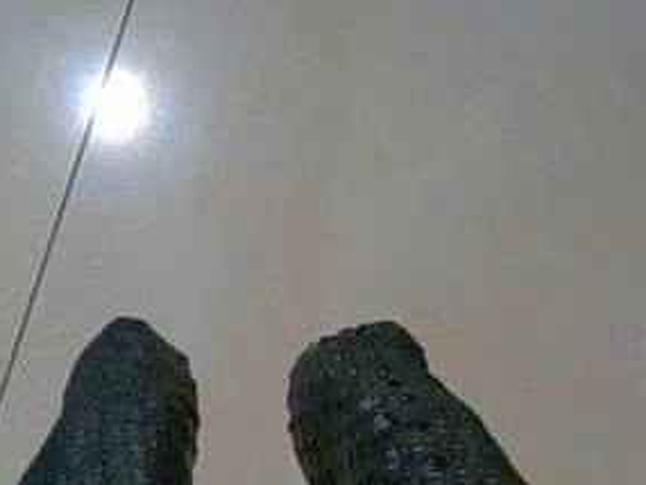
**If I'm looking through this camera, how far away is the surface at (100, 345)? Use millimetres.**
90 millimetres

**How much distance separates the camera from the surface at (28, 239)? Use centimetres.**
67.1 centimetres

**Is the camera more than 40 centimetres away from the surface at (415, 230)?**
yes

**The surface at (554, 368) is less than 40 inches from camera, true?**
yes

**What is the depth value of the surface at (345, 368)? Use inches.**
3.4 inches

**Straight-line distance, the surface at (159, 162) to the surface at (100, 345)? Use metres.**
0.621 metres

